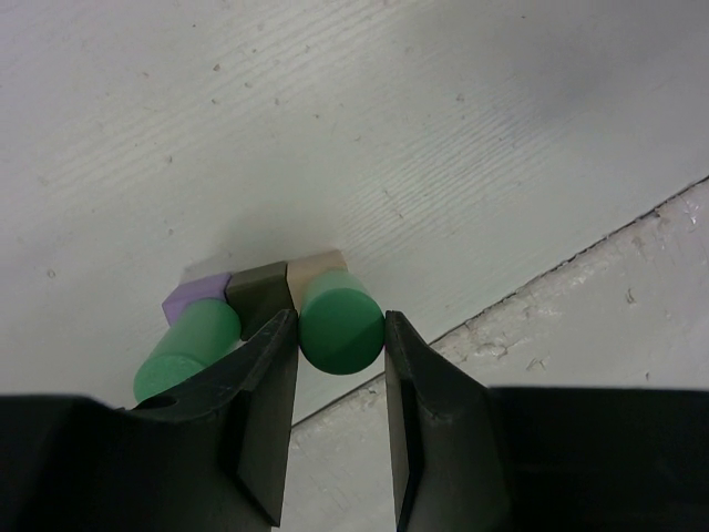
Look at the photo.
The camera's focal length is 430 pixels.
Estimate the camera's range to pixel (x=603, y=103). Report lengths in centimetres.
roughly 23.8 centimetres
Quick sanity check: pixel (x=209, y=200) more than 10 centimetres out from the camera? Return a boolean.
true
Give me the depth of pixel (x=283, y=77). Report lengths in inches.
roughly 8.3 inches
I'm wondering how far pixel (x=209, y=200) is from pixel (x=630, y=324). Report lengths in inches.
roughly 10.4 inches
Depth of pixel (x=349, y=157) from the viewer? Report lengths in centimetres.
roughly 22.5 centimetres
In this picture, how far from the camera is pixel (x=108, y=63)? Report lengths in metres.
roughly 0.198 metres
